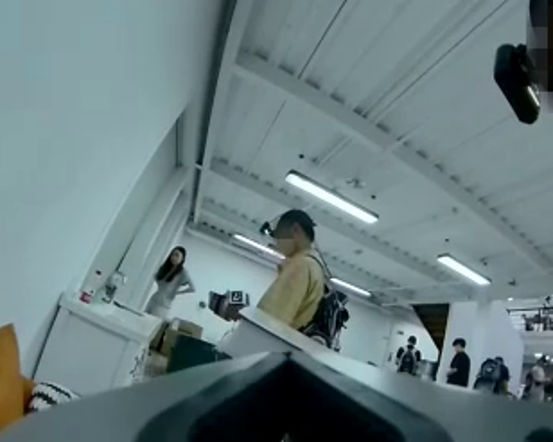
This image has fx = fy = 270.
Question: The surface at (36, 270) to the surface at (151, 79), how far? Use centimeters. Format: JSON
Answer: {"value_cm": 96.4}

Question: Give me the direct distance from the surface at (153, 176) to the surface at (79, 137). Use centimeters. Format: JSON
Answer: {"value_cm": 184.7}

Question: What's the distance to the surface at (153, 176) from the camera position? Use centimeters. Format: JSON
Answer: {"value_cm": 257.1}

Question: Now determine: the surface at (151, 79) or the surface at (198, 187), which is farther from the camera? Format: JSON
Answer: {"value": "surface at (198, 187)"}

